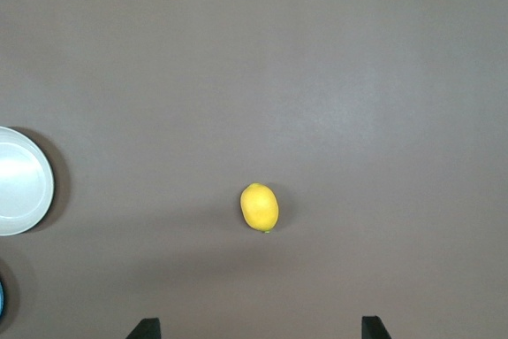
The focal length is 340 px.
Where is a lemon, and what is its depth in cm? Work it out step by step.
Pixel: (258, 200)
Edge pixels: (259, 183), (259, 230)
Size in the image = 230 - 183 = 47 px
Actual size: about 8.0 cm
Depth = focal length * actual size / size in the image = 340 * 8.0 / 47 = 57.9 cm
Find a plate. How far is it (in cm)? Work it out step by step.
Pixel: (26, 173)
Edge pixels: (26, 137), (26, 229)
Size in the image = 229 - 137 = 92 px
Actual size: about 16.6 cm
Depth = focal length * actual size / size in the image = 340 * 16.6 / 92 = 61.3 cm
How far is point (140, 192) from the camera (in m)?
0.639
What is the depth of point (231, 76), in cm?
61.1
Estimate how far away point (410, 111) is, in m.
0.614
